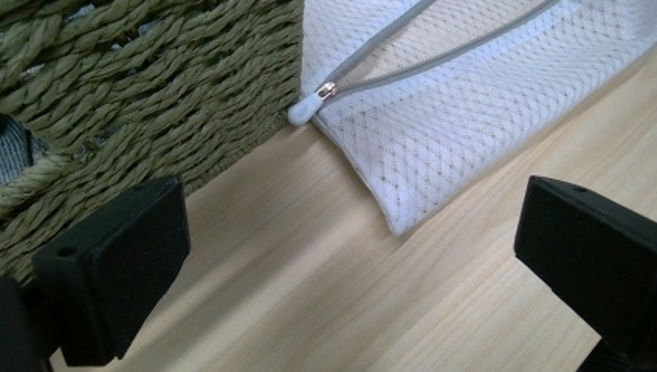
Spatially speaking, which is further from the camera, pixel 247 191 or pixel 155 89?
pixel 247 191

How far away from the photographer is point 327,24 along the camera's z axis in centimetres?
19.8

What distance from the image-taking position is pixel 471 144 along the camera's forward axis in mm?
170

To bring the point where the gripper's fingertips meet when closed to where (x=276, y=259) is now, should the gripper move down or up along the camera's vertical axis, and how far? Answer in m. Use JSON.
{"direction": "down", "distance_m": 0.032}

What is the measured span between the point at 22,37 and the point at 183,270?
0.109m

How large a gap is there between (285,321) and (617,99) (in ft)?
0.739

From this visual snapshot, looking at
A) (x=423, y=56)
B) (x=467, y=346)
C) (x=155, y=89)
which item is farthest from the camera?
(x=423, y=56)

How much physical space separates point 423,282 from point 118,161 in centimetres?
13.5

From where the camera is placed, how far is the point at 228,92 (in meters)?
0.126

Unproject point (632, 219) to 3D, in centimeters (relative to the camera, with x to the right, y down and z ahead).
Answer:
(5.9, 0.6, 6.5)

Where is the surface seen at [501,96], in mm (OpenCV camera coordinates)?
(95, -49, 185)

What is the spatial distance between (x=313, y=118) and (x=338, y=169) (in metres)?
0.030

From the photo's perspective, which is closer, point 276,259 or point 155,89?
point 155,89

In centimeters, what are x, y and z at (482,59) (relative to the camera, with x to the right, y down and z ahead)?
(9.1, -7.5, 19.8)

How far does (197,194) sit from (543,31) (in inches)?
8.92

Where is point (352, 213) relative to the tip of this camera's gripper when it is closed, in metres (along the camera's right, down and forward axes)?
(0.002, 0.011, 0.055)

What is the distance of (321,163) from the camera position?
0.174 meters

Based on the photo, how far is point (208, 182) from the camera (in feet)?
0.545

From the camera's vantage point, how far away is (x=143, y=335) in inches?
5.66

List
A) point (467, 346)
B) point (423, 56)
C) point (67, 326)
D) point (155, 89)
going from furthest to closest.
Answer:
point (423, 56) > point (467, 346) > point (155, 89) > point (67, 326)

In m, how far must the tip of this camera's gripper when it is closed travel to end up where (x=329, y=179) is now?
0.061

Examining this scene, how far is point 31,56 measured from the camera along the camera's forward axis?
70 millimetres

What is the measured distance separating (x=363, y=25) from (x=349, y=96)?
0.169 ft

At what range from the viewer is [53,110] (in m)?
0.081

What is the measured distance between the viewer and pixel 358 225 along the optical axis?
165mm

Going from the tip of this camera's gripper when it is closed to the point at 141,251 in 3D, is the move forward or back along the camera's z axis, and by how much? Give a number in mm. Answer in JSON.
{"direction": "back", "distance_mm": 42}

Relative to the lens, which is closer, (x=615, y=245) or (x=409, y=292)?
(x=615, y=245)
